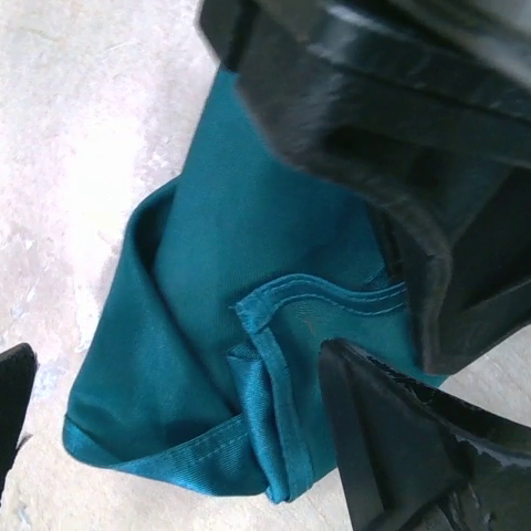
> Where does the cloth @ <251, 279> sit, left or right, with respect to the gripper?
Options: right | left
right
